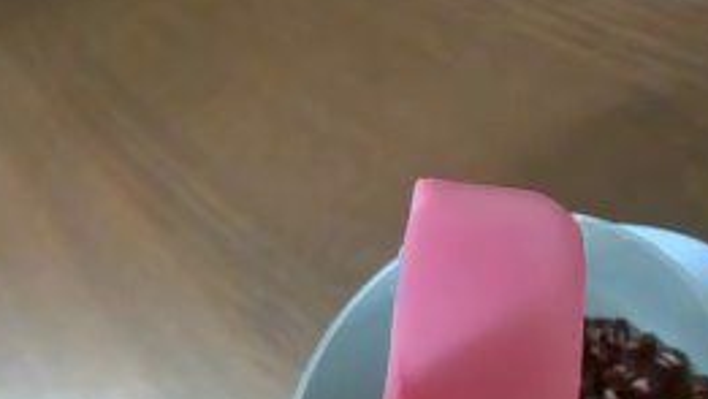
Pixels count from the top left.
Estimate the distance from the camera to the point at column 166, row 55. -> roughly 0.536 m
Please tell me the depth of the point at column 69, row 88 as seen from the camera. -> roughly 0.587 m
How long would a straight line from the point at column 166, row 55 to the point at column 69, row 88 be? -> roughly 0.091 m
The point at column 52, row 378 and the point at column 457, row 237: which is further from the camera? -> the point at column 52, row 378
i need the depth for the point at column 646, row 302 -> roughly 0.224 m
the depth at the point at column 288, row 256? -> roughly 0.395 m
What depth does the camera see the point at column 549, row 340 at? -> roughly 0.098 m
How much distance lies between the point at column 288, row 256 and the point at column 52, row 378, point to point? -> roughly 0.152 m
